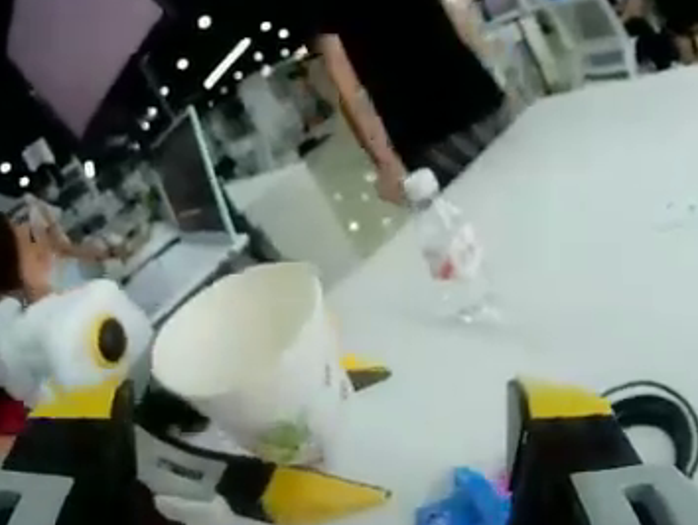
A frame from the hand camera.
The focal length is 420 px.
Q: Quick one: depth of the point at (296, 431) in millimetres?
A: 145 millimetres
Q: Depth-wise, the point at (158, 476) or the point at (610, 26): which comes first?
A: The point at (158, 476)
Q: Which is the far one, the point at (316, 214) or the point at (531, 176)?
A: The point at (316, 214)
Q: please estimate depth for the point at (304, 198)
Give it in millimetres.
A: 2156 millimetres
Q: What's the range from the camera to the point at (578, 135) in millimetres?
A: 693 millimetres
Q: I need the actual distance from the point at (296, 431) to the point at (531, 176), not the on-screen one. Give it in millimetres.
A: 655 millimetres
